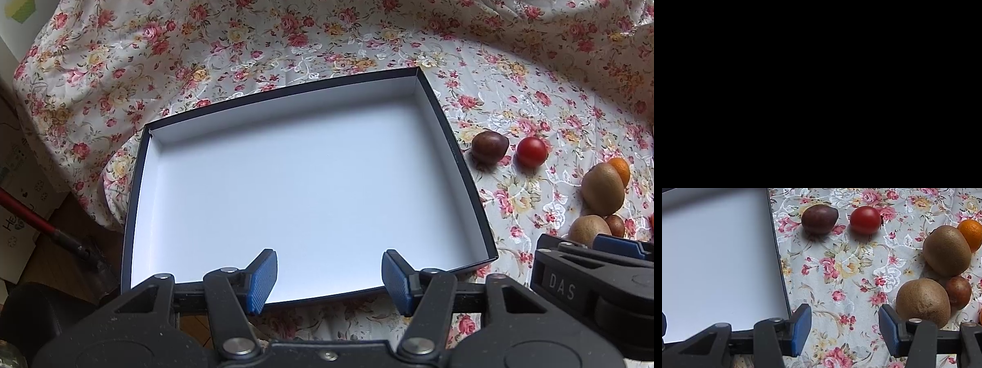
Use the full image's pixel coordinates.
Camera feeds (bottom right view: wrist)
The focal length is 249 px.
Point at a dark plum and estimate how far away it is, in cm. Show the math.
Location: (820, 218)
Edge pixels: (801, 220), (837, 220)
Span in pixels = 837 - 801 = 36 px
Physical span ≈ 4.1 cm
Distance from the camera = focal length * physical span / span in pixels = 249 * 4.1 / 36 = 28.4 cm
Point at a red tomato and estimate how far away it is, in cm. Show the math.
Location: (865, 219)
Edge pixels: (849, 221), (882, 221)
Span in pixels = 882 - 849 = 33 px
Physical span ≈ 3.7 cm
Distance from the camera = focal length * physical span / span in pixels = 249 * 3.7 / 33 = 27.9 cm
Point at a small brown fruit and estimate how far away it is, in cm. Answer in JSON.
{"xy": [958, 291], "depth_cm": 23.1}
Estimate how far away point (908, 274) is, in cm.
27.2
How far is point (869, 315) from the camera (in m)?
0.245
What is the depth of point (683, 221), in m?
0.281
